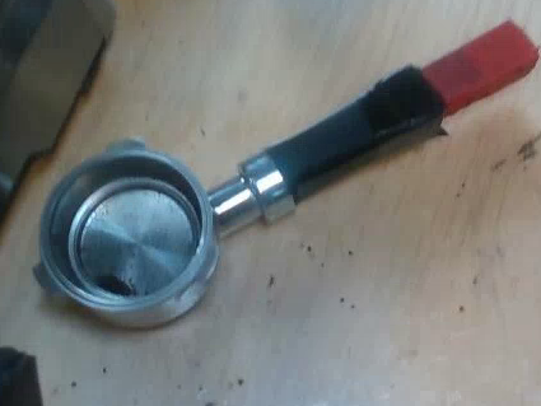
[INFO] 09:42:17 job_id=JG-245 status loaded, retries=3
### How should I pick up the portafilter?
Grip its handle and keep it level.

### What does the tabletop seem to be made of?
Light-colored wood.

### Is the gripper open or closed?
It looks open.

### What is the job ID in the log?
The job ID is JG-245.

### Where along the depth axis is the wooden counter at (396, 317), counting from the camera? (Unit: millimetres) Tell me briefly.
The estimated depth of the wooden counter at (396, 317) from the camera is 292 millimeters.

